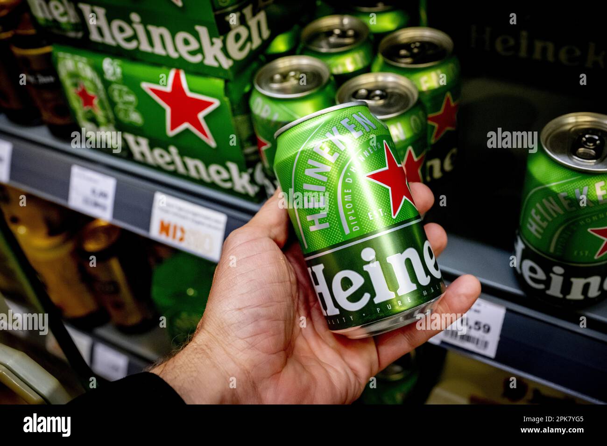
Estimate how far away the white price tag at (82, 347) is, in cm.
57.4
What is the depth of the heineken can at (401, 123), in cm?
32.2
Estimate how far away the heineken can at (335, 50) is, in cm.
36.6
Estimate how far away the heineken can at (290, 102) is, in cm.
33.0
